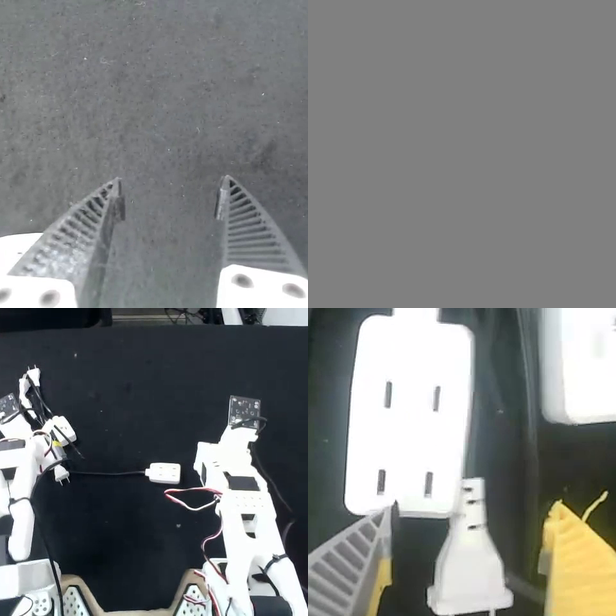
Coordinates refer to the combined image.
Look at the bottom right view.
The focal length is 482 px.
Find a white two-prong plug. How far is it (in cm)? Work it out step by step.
Pixel: (468, 567)
Edge pixels: (435, 575), (501, 558)
Apparent span = √((501 − 435)² + (575 − 558)²) = 68 px
Physical span ≈ 1.9 cm
Depth = focal length × physical span / apparent span = 482 × 1.9 / 68 = 13.5 cm
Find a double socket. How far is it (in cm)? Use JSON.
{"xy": [408, 424], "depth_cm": 11.6}
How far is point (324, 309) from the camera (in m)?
0.12
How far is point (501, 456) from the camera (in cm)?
13.9
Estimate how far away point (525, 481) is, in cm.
14.1
